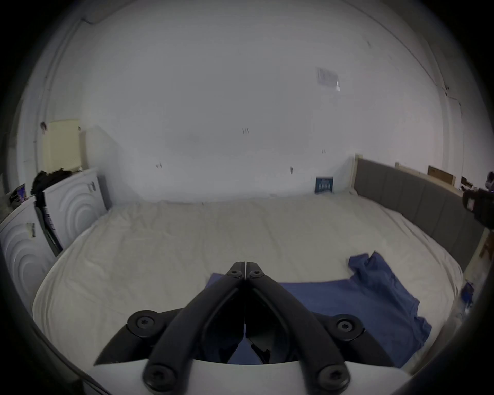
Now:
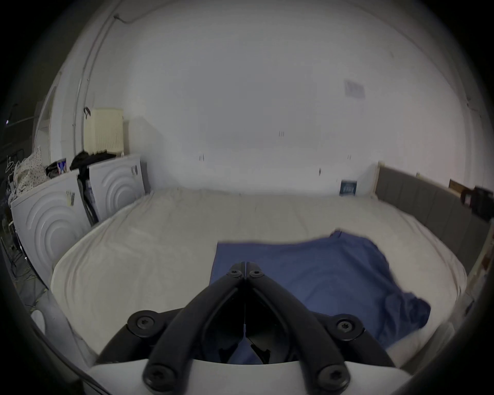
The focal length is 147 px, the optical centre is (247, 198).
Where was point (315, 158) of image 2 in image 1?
[285, 155]
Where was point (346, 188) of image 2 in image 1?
[322, 185]
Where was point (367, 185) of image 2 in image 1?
[344, 180]
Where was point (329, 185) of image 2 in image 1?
[303, 183]
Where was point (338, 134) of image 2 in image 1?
[310, 127]
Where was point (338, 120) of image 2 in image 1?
[310, 112]
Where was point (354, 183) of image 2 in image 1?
[330, 179]
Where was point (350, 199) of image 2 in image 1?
[328, 198]
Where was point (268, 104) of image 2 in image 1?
[229, 98]
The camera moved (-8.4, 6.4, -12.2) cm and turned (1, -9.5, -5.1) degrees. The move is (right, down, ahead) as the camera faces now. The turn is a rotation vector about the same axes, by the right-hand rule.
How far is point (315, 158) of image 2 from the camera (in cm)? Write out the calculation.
Same point in image 1: (285, 155)
Lens distortion: too large to triangulate
Depth by eye ≈ 108.5 cm
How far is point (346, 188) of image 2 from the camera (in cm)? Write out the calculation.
Same point in image 1: (322, 185)
Lens distortion: too large to triangulate
Depth by eye ≈ 113.3 cm
